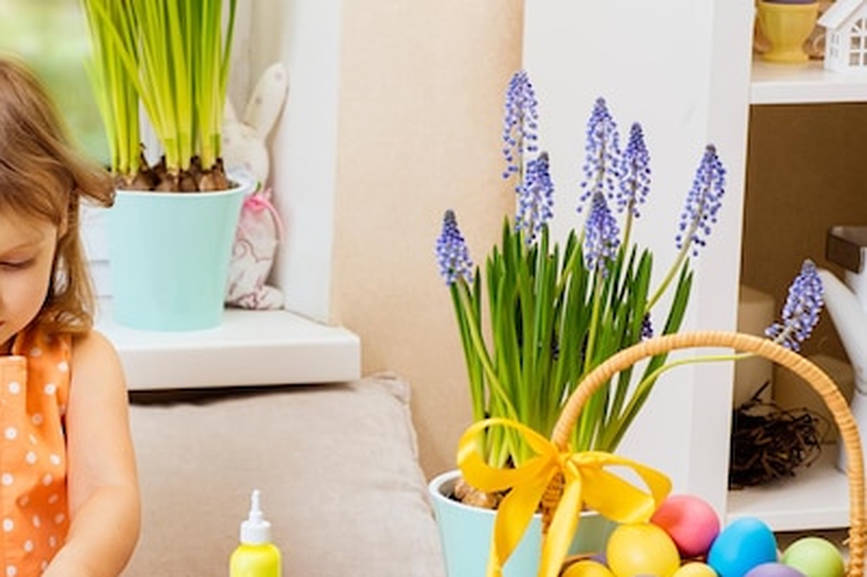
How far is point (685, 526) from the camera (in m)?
2.504
